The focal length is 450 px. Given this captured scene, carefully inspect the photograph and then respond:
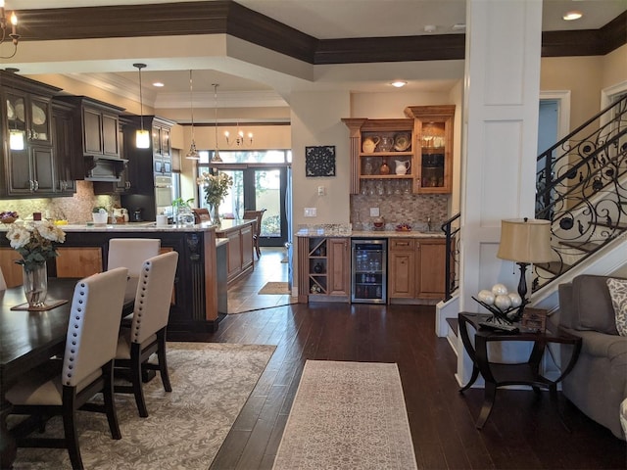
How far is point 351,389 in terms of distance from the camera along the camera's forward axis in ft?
11.3

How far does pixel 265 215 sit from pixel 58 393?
9332 mm

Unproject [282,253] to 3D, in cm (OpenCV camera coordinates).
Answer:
(-72, 43, 1066)

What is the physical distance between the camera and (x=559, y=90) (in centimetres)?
552

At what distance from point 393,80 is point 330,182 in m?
1.57

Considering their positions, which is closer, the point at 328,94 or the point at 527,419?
the point at 527,419

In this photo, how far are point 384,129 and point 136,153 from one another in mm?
4302

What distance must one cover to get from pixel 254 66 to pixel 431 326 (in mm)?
3446

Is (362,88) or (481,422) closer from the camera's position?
(481,422)

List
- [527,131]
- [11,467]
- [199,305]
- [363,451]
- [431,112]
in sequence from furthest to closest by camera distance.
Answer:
1. [431,112]
2. [199,305]
3. [527,131]
4. [363,451]
5. [11,467]

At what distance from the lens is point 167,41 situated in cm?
451

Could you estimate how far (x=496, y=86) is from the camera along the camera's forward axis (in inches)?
131

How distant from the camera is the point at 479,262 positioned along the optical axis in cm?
347

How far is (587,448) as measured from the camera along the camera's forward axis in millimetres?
2697

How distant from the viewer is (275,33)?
4973 millimetres

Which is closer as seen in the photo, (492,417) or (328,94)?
(492,417)

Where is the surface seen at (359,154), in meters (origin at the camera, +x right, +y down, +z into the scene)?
(0.63, -1.11, 6.25)

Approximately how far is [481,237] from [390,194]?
3.27 m

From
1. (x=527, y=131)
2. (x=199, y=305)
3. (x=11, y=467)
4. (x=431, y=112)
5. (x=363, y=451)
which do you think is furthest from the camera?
(x=431, y=112)

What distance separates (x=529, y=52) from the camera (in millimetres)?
3283

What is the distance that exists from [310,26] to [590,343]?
13.6 feet

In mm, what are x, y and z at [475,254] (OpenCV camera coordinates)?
(1231, 145, 3447)

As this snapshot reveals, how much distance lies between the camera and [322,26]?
5.10 m
